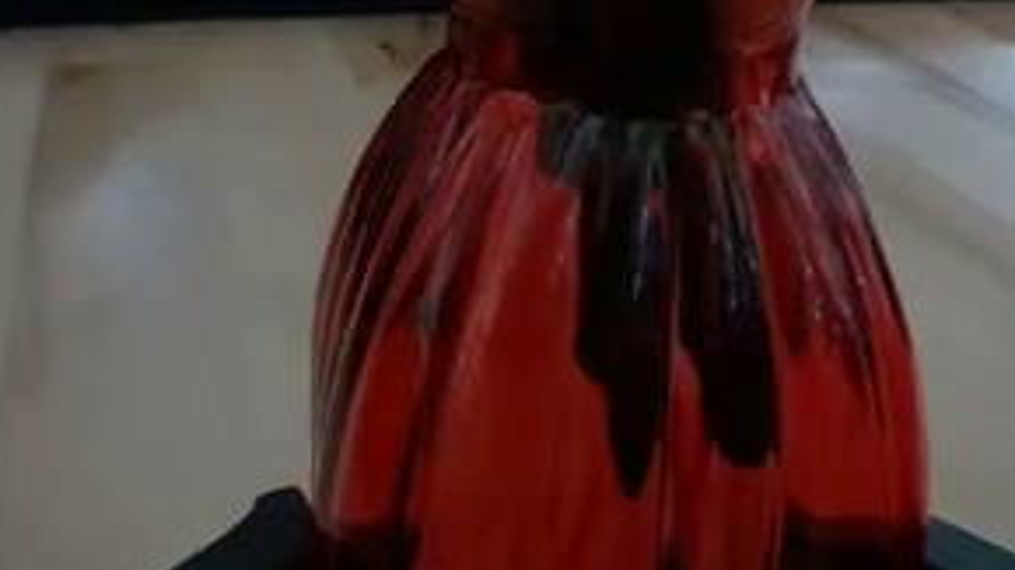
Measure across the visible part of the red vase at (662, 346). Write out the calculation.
Real span: about 4.7 cm
Edge pixels: (316, 338), (907, 352)
Span in the image = sqrt((907 - 316)^2 + (352 - 338)^2) = 591 px
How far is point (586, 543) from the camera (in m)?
0.081
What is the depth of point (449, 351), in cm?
8.2
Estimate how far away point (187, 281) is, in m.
0.224
